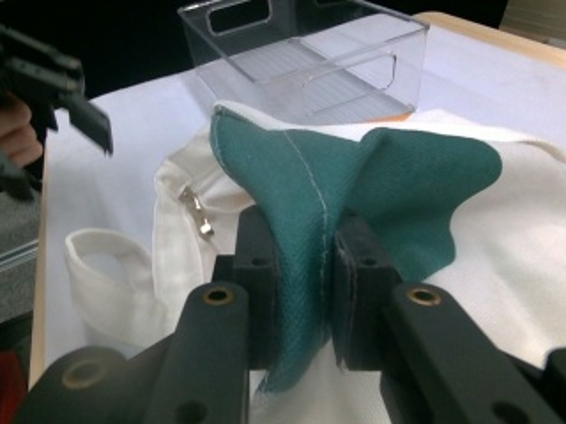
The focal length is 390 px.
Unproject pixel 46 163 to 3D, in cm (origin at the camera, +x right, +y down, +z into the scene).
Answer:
(-24.1, -5.0, 37.9)

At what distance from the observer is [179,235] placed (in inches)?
9.03

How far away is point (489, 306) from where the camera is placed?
20.7cm

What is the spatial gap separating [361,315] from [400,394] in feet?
0.053

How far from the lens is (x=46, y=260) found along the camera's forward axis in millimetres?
284

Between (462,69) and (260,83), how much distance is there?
250 mm

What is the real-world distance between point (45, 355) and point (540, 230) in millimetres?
304

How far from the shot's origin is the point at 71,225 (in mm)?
304

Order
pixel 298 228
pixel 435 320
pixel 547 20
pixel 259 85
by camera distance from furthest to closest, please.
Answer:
pixel 547 20 → pixel 259 85 → pixel 298 228 → pixel 435 320

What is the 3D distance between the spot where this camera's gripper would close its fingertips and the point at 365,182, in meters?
0.032

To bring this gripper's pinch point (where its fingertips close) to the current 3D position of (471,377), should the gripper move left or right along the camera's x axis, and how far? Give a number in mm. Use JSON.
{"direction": "right", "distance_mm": 22}

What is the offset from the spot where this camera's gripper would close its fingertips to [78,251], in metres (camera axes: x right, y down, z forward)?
(-0.116, 0.016, 0.095)

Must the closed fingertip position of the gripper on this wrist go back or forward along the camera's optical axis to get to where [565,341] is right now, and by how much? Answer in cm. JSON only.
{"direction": "forward", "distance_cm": 7.7}

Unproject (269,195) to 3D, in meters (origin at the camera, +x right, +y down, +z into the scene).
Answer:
(-0.003, -0.004, 0.098)

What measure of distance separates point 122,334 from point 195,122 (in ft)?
0.827

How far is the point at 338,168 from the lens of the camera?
11.2 centimetres

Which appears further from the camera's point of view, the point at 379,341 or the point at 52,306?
the point at 52,306

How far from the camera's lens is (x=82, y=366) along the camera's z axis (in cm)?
5.5

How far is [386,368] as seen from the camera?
0.073 metres

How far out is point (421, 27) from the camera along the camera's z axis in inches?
12.34

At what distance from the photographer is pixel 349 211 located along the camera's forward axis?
0.350 ft

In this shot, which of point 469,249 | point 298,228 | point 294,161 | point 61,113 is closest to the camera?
point 298,228

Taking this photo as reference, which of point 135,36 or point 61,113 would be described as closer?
point 61,113

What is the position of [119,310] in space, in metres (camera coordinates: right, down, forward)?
(-0.084, 0.050, 0.193)

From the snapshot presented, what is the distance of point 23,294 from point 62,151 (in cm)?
97.4

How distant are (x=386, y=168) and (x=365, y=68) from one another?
7.82 inches

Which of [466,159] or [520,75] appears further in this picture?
[520,75]
